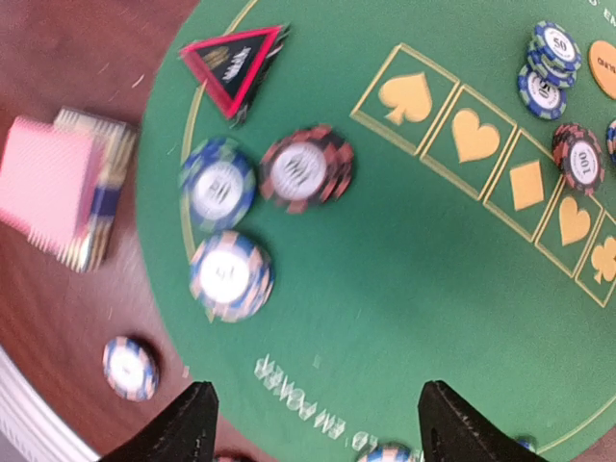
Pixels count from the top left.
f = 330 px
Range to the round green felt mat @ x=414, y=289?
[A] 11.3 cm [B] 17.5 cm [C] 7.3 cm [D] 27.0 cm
[B]
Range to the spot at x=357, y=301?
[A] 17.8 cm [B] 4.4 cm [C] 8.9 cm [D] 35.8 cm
[A]
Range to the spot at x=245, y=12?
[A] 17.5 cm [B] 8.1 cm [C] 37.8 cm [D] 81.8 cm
[A]
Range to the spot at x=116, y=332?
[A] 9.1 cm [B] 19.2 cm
[B]
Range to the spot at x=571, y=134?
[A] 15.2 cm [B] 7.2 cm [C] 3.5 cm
[A]
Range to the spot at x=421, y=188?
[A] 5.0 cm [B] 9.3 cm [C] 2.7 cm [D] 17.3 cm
[D]
